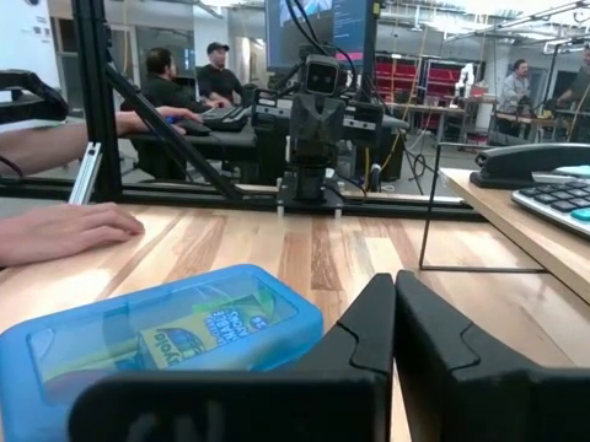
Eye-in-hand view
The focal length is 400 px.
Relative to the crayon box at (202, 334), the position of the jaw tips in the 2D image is higher.
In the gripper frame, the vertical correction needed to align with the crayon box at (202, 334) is 5.2 in down.
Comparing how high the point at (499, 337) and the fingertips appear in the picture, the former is lower.
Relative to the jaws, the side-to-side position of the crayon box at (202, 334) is 5.0 in to the left.
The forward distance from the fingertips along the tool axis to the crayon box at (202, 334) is 6.3 in.
